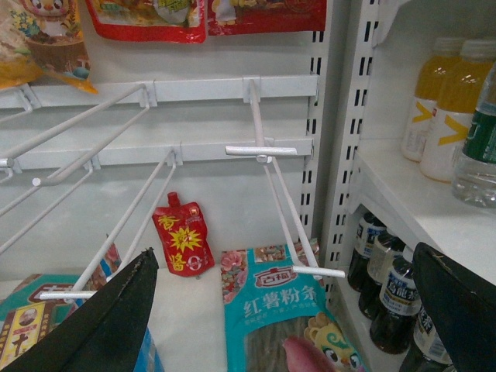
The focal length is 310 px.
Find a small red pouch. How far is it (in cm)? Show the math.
Pixel: (184, 235)
Opposite edges: (161, 241), (206, 226)
Size in pixels = √((206 - 161)² + (241 - 226)²) = 47 px
True size ≈ 9.0 cm
Distance = focal length × true size / size in pixels = 310 × 9.0 / 47 = 59.4 cm
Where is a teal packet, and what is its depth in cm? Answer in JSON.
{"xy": [279, 310], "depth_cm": 48.9}
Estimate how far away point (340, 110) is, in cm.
53.9
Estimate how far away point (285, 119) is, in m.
0.517
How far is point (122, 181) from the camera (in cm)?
53.5
